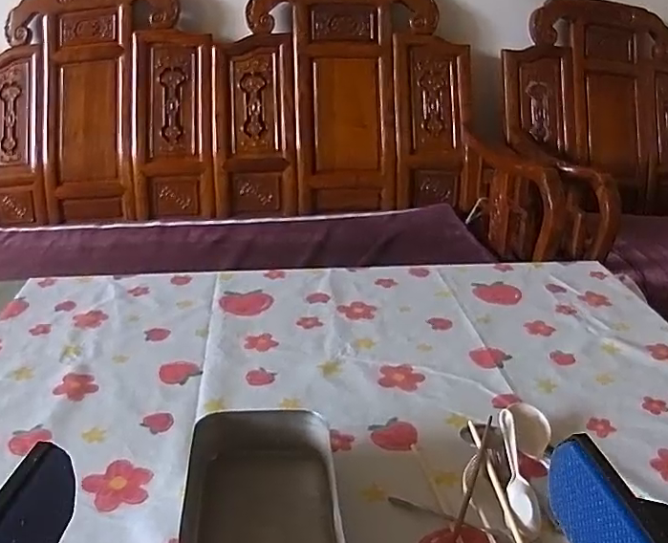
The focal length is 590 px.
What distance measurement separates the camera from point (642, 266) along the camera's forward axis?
1.205 meters

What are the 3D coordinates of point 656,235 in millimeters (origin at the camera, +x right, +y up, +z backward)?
(877, 99, -1429)

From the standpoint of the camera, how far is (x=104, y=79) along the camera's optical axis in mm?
1473

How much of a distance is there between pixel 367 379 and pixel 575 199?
2.617 ft

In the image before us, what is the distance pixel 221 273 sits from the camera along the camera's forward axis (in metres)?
0.943

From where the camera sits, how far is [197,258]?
4.227ft

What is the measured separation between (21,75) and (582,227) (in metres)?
1.525

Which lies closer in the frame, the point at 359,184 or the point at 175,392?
the point at 175,392

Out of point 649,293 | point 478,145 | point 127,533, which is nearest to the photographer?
point 127,533

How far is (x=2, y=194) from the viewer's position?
1.495 m

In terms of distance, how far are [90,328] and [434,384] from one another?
0.474m

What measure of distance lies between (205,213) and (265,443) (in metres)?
1.100

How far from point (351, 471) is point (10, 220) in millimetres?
1401

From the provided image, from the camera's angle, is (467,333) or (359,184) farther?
(359,184)

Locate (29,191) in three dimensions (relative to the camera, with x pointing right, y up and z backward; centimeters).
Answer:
(-86.3, 23.0, -150.1)

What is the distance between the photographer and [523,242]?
47.75 inches

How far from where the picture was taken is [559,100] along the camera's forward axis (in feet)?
5.225

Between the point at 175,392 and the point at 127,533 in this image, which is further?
the point at 175,392

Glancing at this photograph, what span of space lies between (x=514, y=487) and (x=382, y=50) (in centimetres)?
130.7

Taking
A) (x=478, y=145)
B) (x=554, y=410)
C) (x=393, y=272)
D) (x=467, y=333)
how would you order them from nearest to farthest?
1. (x=554, y=410)
2. (x=467, y=333)
3. (x=393, y=272)
4. (x=478, y=145)

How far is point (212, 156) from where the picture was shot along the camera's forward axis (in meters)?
1.533

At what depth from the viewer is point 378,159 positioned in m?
1.577

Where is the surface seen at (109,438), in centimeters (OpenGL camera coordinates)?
(-23.4, -17.4, -56.5)
